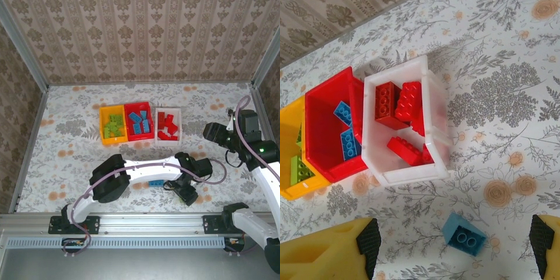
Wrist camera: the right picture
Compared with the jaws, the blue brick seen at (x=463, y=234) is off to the right.
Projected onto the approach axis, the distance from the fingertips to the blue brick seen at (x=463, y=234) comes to 150 mm.
